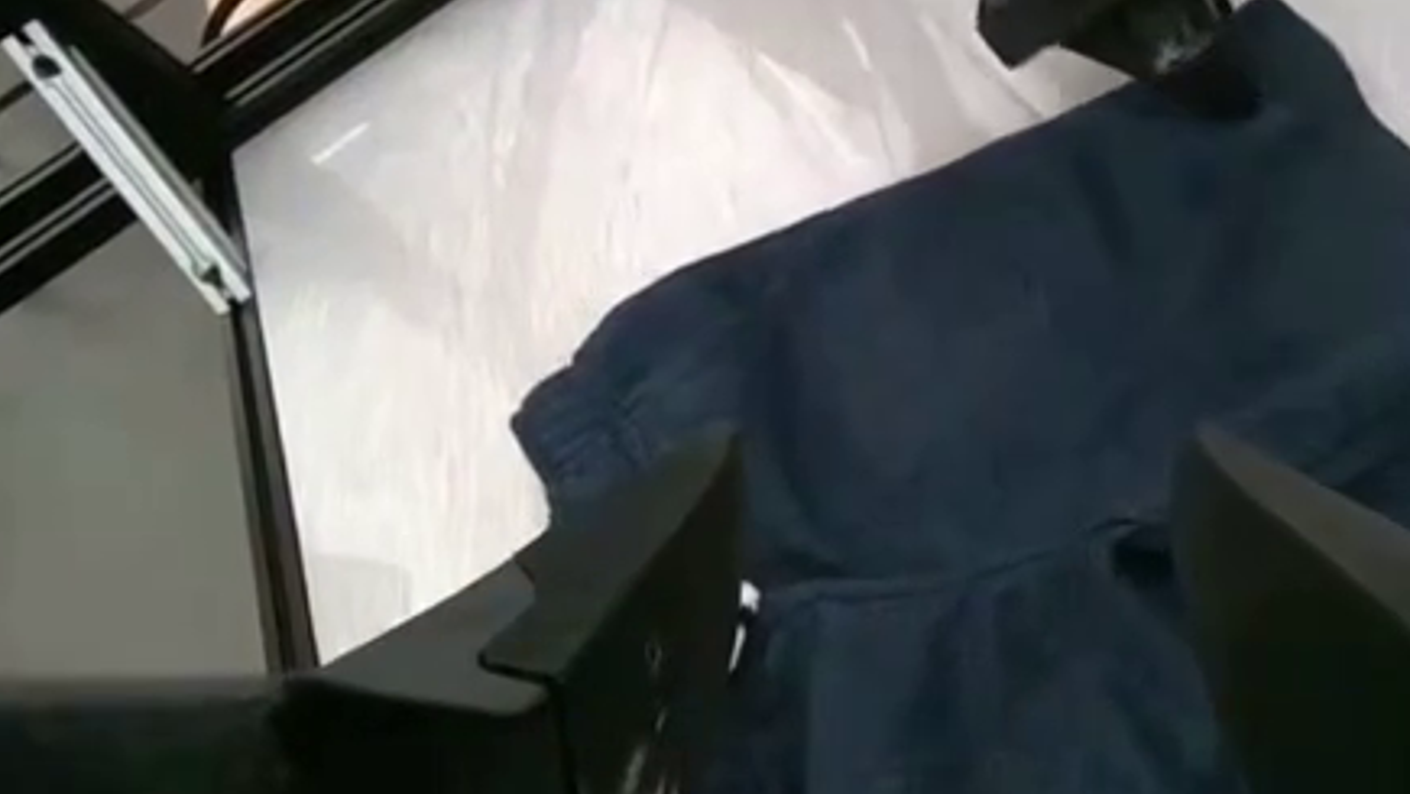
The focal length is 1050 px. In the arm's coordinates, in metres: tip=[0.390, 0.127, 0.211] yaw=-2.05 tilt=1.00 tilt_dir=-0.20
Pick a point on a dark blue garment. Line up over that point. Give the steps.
Dark blue garment: pixel (964, 351)
Spot straight below the gripper: (1215, 770)
Gap right in the image ~ -0.058 m
Gap up in the image ~ 0.134 m
Image right, in the arm's axes = (cos(yaw), sin(yaw)) = (cos(-2.05), sin(-2.05)) = (-0.461, -0.887)
Image up, in the arm's axes = (-sin(yaw), cos(yaw)) = (0.887, -0.461)
Move = gap right * image right + gap up * image up = -0.058 * (-0.461, -0.887) + 0.134 * (0.887, -0.461) = (0.146, -0.010) m
Target = tip + move = (0.390, 0.127) + (0.146, -0.010) = (0.536, 0.117) m
Distance to move = sqrt(0.146**2 + (-0.010)**2) = 0.146 m
Lined up to begin with (within 0.02 m)? 0.146 >= 0.02, so no
